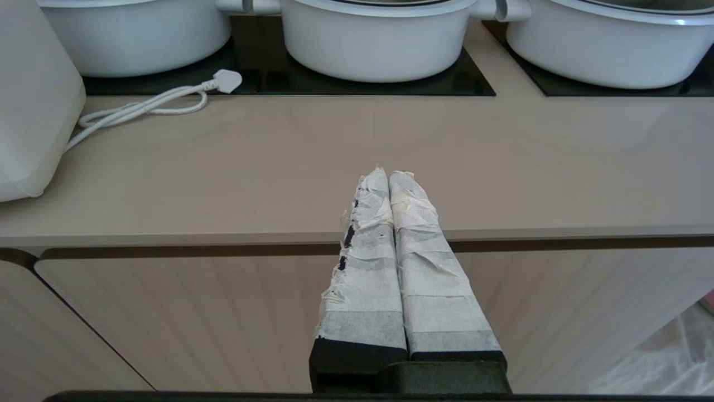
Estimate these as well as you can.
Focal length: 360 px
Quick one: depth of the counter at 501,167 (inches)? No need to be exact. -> I'd estimate 18 in.
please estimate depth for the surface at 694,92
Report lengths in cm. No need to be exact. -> It's roughly 60 cm from the lens.
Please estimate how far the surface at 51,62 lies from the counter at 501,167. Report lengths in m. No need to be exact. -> Around 0.55 m.
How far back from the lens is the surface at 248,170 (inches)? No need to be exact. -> Depth: 17 in.
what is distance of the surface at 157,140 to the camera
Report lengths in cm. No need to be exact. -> Close to 46 cm.
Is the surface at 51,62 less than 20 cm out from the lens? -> nope
